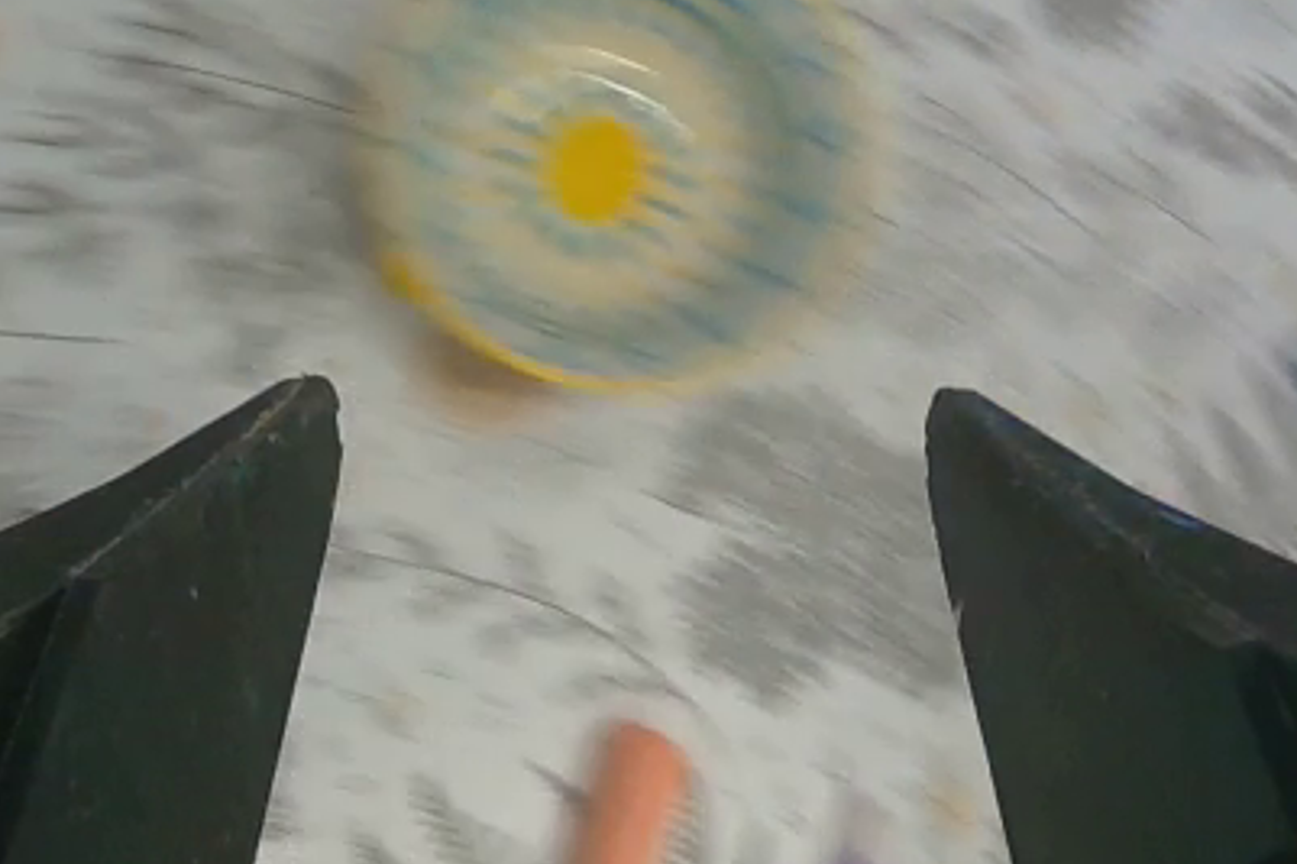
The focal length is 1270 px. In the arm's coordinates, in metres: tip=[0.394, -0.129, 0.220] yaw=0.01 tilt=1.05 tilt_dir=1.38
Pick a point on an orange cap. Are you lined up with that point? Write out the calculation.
Orange cap: at (642, 771)
Where the gripper would land if lowered straight down: (398, 428)
Gap right in the image ≈ 0.062 m
Gap up in the image ≈ -0.088 m
Image right, in the arm's axes = (cos(yaw), sin(yaw)) = (cos(0.01), sin(0.01)) = (1.000, 0.010)
Image up, in the arm's axes = (-sin(yaw), cos(yaw)) = (-0.010, 1.000)
Move = gap right × image right + gap up × image up = 0.062 × (1.000, 0.010) + (-0.088) × (-0.010, 1.000) = (0.063, -0.087) m
New position = tip + move = (0.394, -0.129) + (0.063, -0.087) = (0.457, -0.216) m
Distance to move = √(0.063² + (-0.087)²) = 0.107 m
Lined up (within 0.02 m)? 0.107 ≥ 0.02, so no
